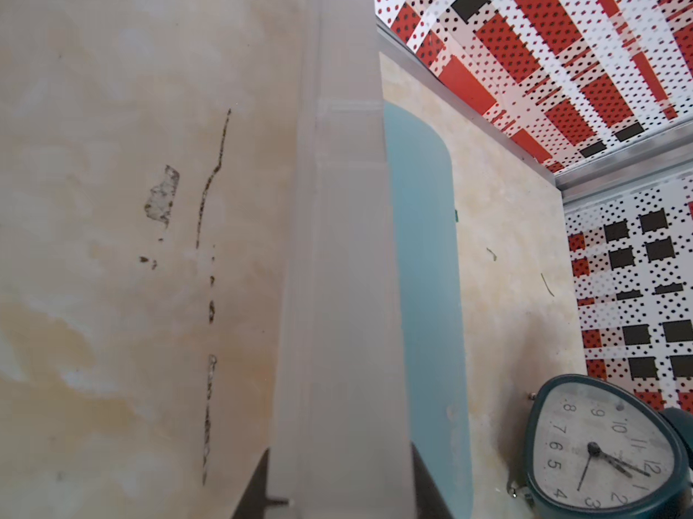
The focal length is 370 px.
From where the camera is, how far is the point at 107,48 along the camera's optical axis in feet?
0.474

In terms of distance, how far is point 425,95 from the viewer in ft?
0.948

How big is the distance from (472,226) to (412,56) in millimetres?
148

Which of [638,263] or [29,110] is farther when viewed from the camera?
[638,263]

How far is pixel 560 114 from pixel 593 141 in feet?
0.205

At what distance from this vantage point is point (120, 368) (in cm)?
12.1

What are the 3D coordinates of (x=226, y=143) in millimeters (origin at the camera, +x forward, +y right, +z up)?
(168, -54, 49)

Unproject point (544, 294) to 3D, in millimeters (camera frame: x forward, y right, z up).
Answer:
(337, 176, -30)

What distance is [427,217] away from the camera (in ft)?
0.726

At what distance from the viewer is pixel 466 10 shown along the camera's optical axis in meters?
0.301

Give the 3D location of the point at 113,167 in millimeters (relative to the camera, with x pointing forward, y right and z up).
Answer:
(135, -86, 32)

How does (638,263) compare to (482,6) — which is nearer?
(482,6)

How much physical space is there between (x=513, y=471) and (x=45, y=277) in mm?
272

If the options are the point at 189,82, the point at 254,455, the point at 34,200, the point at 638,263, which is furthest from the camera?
the point at 638,263

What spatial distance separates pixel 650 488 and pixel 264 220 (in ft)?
0.765

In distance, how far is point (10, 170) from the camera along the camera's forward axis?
116 mm

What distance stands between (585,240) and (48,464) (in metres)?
0.517

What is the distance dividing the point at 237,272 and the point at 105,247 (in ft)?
0.159

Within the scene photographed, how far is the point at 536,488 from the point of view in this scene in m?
0.217

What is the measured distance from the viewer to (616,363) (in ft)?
1.319

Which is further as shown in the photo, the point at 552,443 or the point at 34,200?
the point at 552,443

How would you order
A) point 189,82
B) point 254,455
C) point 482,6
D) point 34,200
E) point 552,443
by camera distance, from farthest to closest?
point 482,6 → point 552,443 → point 189,82 → point 254,455 → point 34,200

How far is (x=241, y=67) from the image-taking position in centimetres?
18.3
